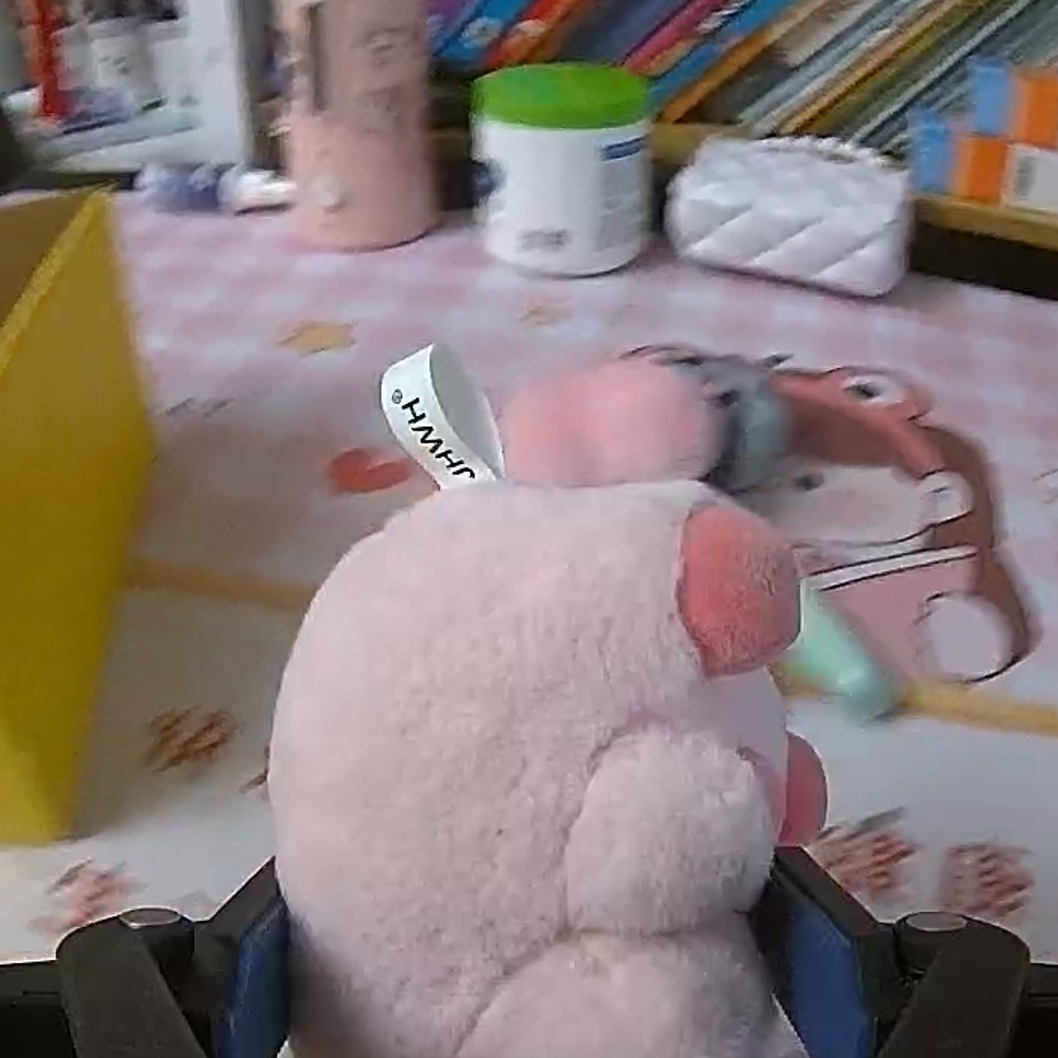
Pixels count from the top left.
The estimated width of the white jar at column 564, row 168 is nine centimetres.
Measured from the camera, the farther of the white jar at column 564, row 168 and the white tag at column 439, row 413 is the white jar.
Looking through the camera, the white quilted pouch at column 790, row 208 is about fifty-four centimetres away.
